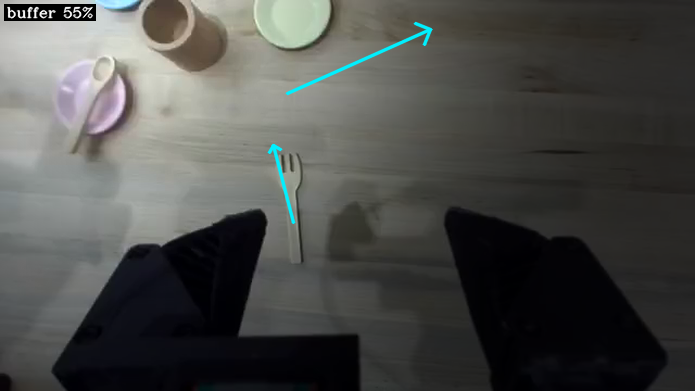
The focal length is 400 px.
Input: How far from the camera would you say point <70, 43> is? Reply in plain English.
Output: 43.6 centimeters.
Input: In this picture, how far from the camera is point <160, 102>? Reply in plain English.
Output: I'd estimate 42.4 centimeters.
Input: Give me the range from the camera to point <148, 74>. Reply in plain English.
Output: Point <148, 74> sits about 42.7 centimeters away.
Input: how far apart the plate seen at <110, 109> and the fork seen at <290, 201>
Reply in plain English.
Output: Estimated: 21.7 centimeters.
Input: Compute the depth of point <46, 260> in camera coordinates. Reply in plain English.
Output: 42.8 centimeters, roughly.
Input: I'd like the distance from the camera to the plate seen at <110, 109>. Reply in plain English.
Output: Depth: 42.0 centimeters.
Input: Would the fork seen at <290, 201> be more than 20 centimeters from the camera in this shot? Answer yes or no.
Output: yes
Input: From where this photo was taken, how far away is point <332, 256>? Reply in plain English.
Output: Its depth is about 40.2 centimeters.
